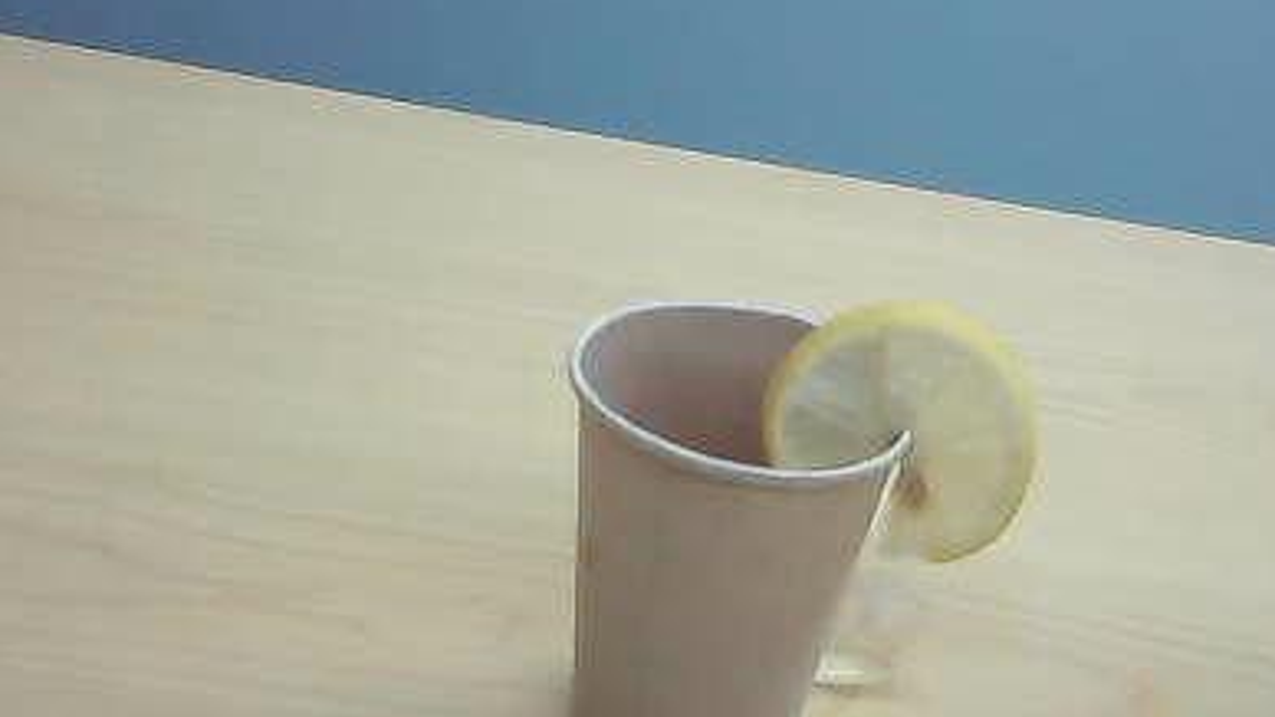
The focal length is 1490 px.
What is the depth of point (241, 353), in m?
0.477
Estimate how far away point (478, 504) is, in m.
0.425
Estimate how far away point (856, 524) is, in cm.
30.3
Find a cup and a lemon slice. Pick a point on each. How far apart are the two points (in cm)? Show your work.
Cup: at (714, 557), depth ≈ 29.6 cm
Lemon slice: at (888, 370), depth ≈ 31.0 cm
Gap in the image plane ≈ 5.2 cm
Depth gap = 31.0 - 29.6 = 1.4 cm
Distance = sqrt(gap in the image plane^2 + depth gap^2) = sqrt(5.2^2 + 1.4^2) = 5.4 cm
